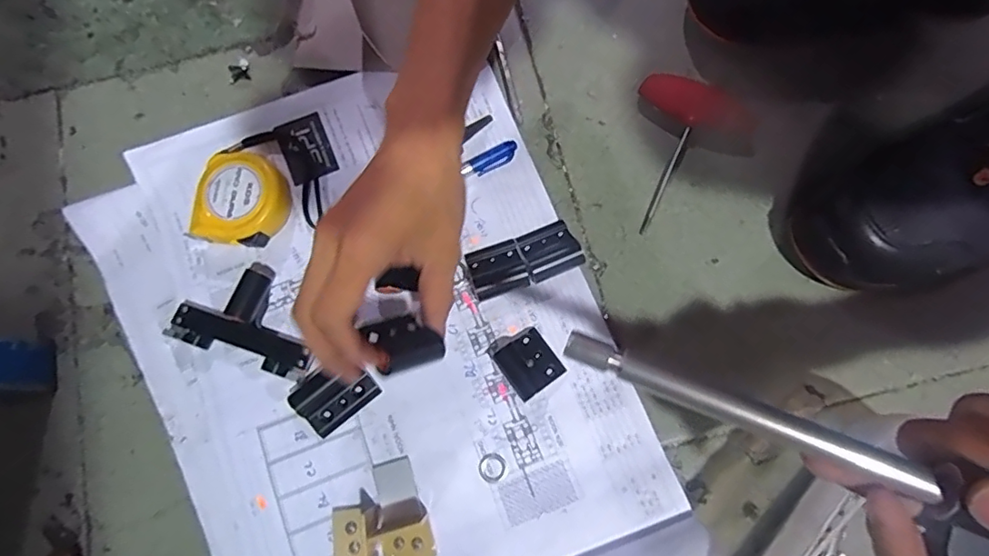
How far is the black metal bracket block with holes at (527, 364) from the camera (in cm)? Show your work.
Edges: (501, 337), (540, 392)
Real span ≈ 4.8 cm
Span in pixels = √((540 − 501)² + (392 − 337)²) = 67 px
Focal length ≈ 550 px
Depth = focal length × real span / span in pixels = 550 × 4.8 / 67 = 39.4 cm
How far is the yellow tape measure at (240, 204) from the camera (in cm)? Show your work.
Edges: (192, 202), (292, 202)
Real span ≈ 7.7 cm
Span in pixels = 292 − 192 = 100 px
Depth = focal length × real span / span in pixels = 550 × 7.7 / 100 = 42.4 cm
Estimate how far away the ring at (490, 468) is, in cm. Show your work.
Edges: (492, 452), (492, 483)
Real span ≈ 2.2 cm
Span in pixels = 483 − 452 = 31 px
Depth = focal length × real span / span in pixels = 550 × 2.2 / 31 = 39.0 cm
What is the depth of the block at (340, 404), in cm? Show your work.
Edges: (307, 422), (368, 373)
Real span ≈ 5.7 cm
Span in pixels = √((368 − 307)² + (422 − 373)²) = 78 px
Depth = focal length × real span / span in pixels = 550 × 5.7 / 78 = 40.2 cm
